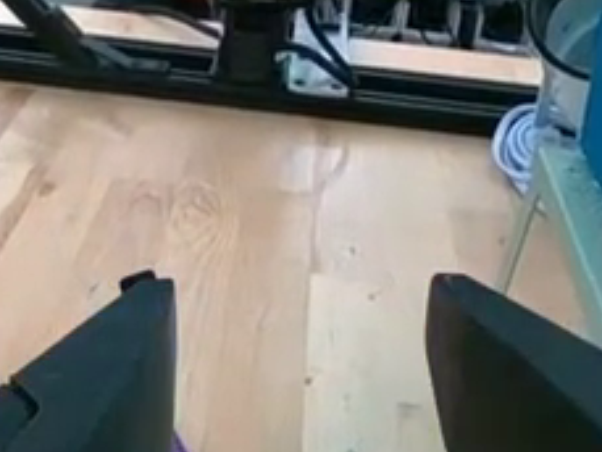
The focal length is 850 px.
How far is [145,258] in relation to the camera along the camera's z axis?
51.6cm

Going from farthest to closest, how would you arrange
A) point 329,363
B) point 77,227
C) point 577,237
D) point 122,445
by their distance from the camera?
point 77,227, point 329,363, point 577,237, point 122,445

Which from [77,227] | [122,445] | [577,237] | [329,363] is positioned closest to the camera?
[122,445]

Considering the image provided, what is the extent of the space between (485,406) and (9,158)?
0.55 metres

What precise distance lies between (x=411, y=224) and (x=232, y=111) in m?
0.19

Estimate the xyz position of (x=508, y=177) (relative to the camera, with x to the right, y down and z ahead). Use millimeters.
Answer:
(152, -37, 648)

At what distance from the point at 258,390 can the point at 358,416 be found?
0.05 metres

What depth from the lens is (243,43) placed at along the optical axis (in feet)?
2.23

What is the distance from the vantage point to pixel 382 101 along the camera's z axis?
2.285 ft

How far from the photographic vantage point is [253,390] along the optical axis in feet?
1.44

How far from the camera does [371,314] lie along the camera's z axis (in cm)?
50.1

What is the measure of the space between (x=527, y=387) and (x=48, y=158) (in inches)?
21.92

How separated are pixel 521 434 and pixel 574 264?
10.39 inches

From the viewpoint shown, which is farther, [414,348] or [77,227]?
[77,227]

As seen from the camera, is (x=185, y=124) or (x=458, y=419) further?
(x=185, y=124)

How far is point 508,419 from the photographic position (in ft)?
0.28

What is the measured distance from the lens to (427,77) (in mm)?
746

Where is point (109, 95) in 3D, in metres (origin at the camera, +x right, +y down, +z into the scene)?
(-0.160, -0.108, 0.689)

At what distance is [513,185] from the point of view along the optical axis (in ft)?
2.10

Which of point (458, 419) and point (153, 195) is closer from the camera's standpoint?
point (458, 419)

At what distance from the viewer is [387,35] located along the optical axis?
2.27m

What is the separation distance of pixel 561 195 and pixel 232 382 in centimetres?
18.7

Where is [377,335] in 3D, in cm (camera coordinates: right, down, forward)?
(4.1, 6.0, 48.7)
